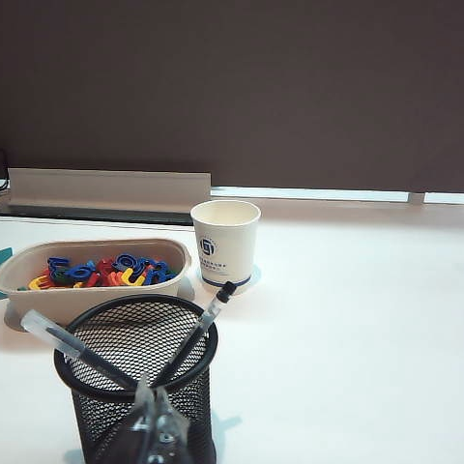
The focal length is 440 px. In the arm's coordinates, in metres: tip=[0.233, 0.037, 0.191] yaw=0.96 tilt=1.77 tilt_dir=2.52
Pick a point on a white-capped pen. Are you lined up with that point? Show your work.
White-capped pen: pixel (70, 343)
Spot straight below the gripper: below the picture
Gap right in the picture ≈ -0.063 m
Gap up in the picture ≈ 0.120 m
Picture right, in the arm's axes = (cos(yaw), sin(yaw)) = (cos(0.96), sin(0.96)) = (0.574, 0.819)
Picture up, in the arm's axes = (-sin(yaw), cos(yaw)) = (-0.819, 0.574)
Move = gap right · picture right + gap up · picture up = -0.063 · (0.574, 0.819) + 0.120 · (-0.819, 0.574) = (-0.134, 0.017) m
New position = tip + move = (0.233, 0.037) + (-0.134, 0.017) = (0.099, 0.054) m
Length of the move = √((-0.134)² + 0.017²) = 0.135 m
Lined up (within 0.02 m)? 0.135 ≥ 0.02, so no
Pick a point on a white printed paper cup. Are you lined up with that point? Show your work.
White printed paper cup: pixel (224, 243)
Spot straight below the gripper: below the picture
Gap right in the picture ≈ 0.027 m
Gap up in the picture ≈ 0.328 m
Picture right, in the arm's axes = (cos(yaw), sin(yaw)) = (cos(0.96), sin(0.96)) = (0.574, 0.819)
Picture up, in the arm's axes = (-sin(yaw), cos(yaw)) = (-0.819, 0.574)
Move = gap right · picture right + gap up · picture up = 0.027 · (0.574, 0.819) + 0.328 · (-0.819, 0.574) = (-0.253, 0.210) m
New position = tip + move = (0.233, 0.037) + (-0.253, 0.210) = (-0.020, 0.247) m
Length of the move = √((-0.253)² + 0.210²) = 0.329 m
Lined up (within 0.02 m)? 0.329 ≥ 0.02, so no
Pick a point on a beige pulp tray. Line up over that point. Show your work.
Beige pulp tray: pixel (94, 275)
Spot straight below the gripper: below the picture
Gap right in the picture ≈ -0.109 m
Gap up in the picture ≈ 0.336 m
Picture right, in the arm's axes = (cos(yaw), sin(yaw)) = (cos(0.96), sin(0.96)) = (0.574, 0.819)
Picture up, in the arm's axes = (-sin(yaw), cos(yaw)) = (-0.819, 0.574)
Move = gap right · picture right + gap up · picture up = -0.109 · (0.574, 0.819) + 0.336 · (-0.819, 0.574) = (-0.338, 0.104) m
New position = tip + move = (0.233, 0.037) + (-0.338, 0.104) = (-0.105, 0.141) m
Length of the move = √((-0.338)² + 0.104²) = 0.354 m
Lined up before the move (within 0.02 m)? 0.354 ≥ 0.02, so no
